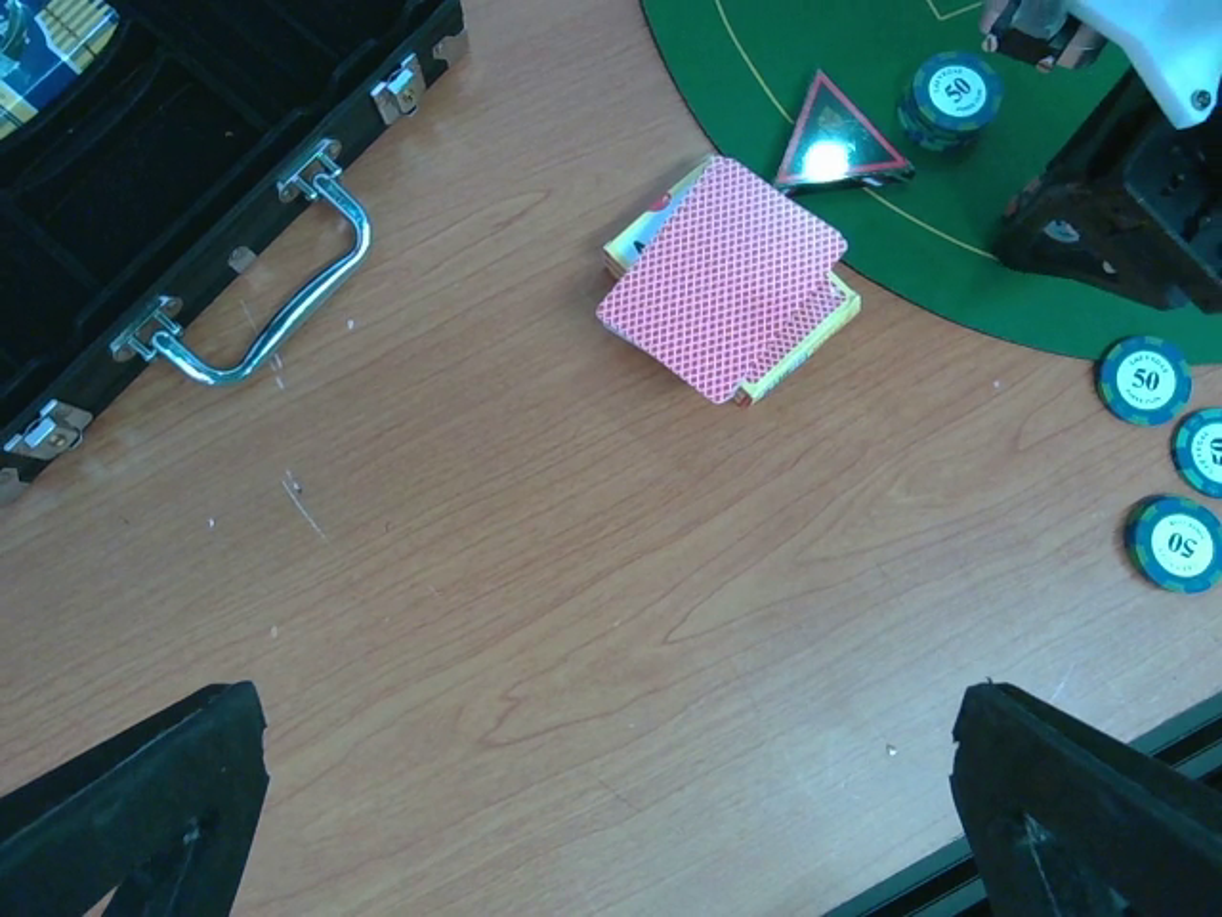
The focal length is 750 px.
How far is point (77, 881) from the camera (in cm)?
6.3
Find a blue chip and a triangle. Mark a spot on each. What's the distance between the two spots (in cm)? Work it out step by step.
Blue chip: pixel (1142, 371), depth ≈ 32.5 cm
Triangle: pixel (837, 148), depth ≈ 33.5 cm
Difference in the image plane ≈ 16.6 cm
Depth difference = 33.5 − 32.5 = 1.0 cm
Straight-line distance = √(difference in the image plane² + depth difference²) = √(16.6² + 1.0²) = 16.6 cm
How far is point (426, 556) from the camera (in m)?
0.315
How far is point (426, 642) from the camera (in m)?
0.309
